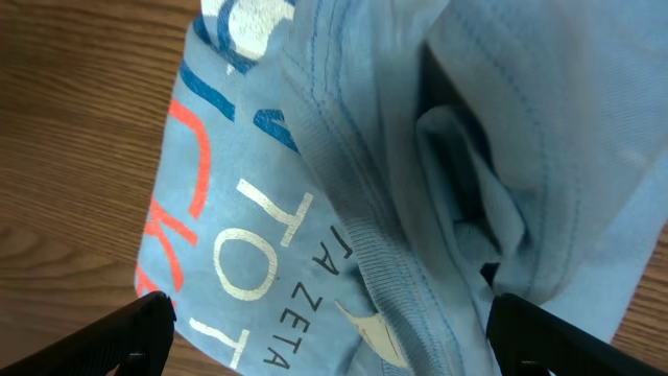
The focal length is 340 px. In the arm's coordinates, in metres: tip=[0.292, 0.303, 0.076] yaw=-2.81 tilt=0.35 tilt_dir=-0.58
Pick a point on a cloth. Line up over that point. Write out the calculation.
Cloth: at (341, 194)
Where the gripper would land: (354, 256)
Offset right in the image: about -0.002 m
Offset up in the image: about 0.029 m
Image right, in the arm's axes = (cos(yaw), sin(yaw)) = (cos(-2.81), sin(-2.81)) = (-0.946, -0.326)
Image up, in the arm's axes = (-sin(yaw), cos(yaw)) = (0.326, -0.946)
Move = offset right * image right + offset up * image up = -0.002 * (-0.946, -0.326) + 0.029 * (0.326, -0.946) = (0.011, -0.027) m
Target = tip + move = (0.292, 0.303) + (0.011, -0.027) = (0.303, 0.276) m
Distance to move = sqrt(0.011^2 + (-0.027)^2) = 0.029 m
Lined up before moving (within 0.02 m)? 0.029 >= 0.02, so no
